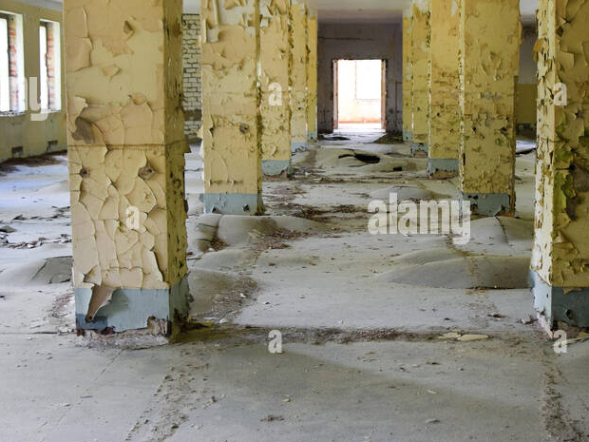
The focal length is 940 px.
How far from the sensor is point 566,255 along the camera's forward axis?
5812 mm

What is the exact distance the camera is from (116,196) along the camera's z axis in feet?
19.6

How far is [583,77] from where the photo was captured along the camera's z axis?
18.8 feet

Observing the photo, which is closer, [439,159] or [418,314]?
[418,314]

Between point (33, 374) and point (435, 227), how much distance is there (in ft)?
19.8

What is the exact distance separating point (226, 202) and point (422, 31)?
10431mm

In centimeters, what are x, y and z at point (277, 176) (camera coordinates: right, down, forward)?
(-27, -77, 1665)

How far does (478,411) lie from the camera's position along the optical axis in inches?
179

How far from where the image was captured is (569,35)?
574cm

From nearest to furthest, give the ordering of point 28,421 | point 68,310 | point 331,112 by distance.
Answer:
point 28,421, point 68,310, point 331,112

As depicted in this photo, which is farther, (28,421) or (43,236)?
(43,236)

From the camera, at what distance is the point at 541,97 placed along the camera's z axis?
6211mm

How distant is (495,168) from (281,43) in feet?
17.6

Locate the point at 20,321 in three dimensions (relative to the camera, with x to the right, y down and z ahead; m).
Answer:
(-1.80, 0.68, 6.53)

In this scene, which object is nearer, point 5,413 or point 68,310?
point 5,413

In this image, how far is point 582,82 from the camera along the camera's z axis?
5.73 meters

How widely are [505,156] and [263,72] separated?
570 cm

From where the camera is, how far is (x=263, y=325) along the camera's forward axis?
20.9ft

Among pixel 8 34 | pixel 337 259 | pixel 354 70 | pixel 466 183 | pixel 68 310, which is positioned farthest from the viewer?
pixel 354 70

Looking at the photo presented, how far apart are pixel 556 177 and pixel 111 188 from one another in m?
2.76

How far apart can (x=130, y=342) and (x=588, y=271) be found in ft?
9.53

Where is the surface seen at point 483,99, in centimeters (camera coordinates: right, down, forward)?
(226, -146, 1116)

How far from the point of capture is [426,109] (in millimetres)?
20678
